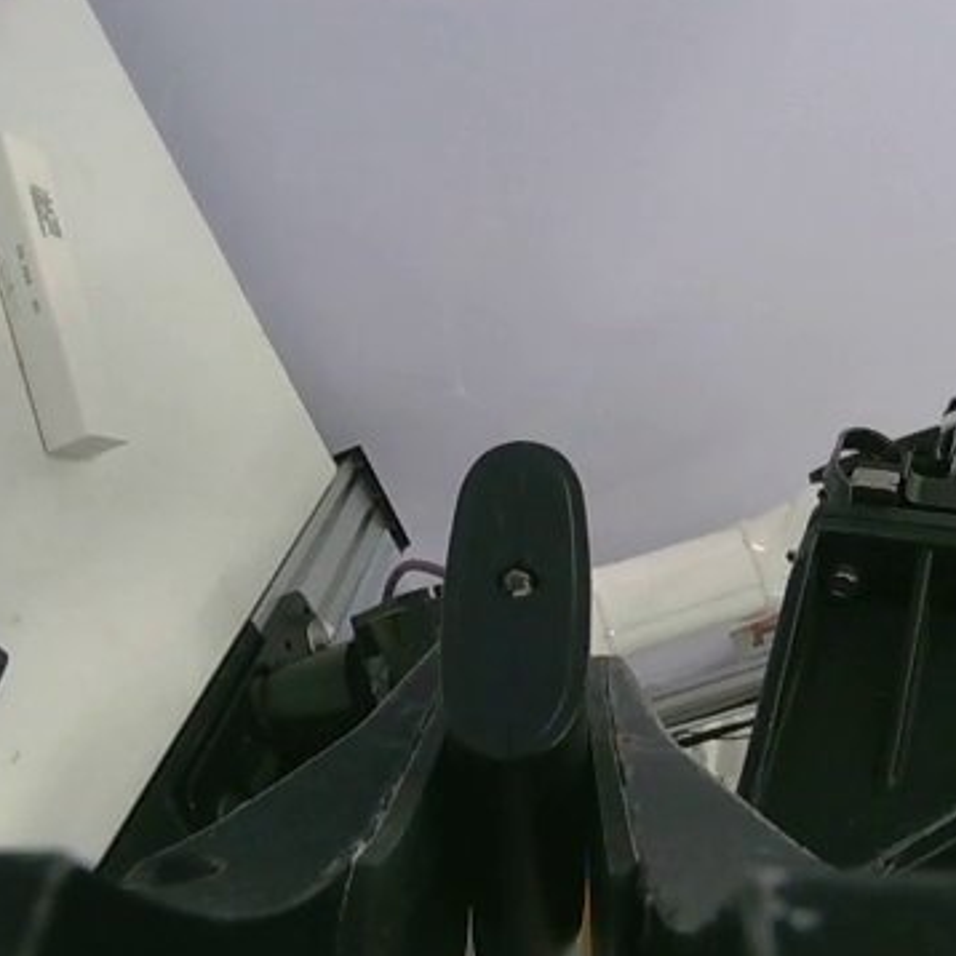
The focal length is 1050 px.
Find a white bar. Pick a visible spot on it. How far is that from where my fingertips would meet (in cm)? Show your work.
Where the fingertips would meet: pixel (530, 669), depth ≈ 14.9 cm
White bar: pixel (41, 300), depth ≈ 47.3 cm
Ahead = object depth − fingertip depth = 47.3 − 14.9 = 32.4 cm
Right of the fingertips ≈ -23.3 cm
Down from the fingertips ≈ -13.0 cm
Straight-line distance = √(ahead² + right² + down²) = √(32.4² + (-23.3)² + (-13.0)²) = 42.0 cm
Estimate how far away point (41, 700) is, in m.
0.42
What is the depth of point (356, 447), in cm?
82.8
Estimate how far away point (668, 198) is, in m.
0.74
